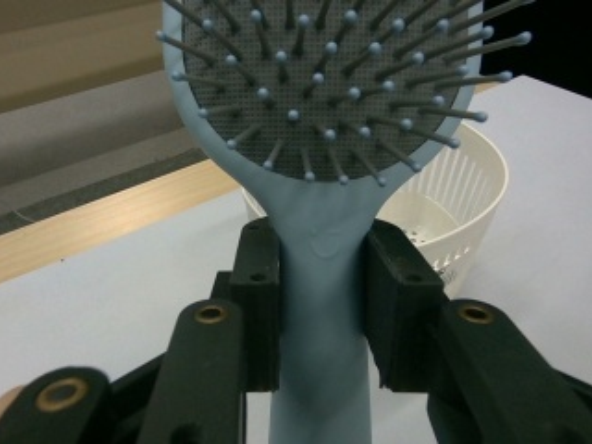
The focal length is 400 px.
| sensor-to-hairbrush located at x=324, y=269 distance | 0.092 metres |
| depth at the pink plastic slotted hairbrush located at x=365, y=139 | No pink plastic slotted hairbrush in view |
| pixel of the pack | Pack not found |
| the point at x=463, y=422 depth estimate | 0.069 metres |
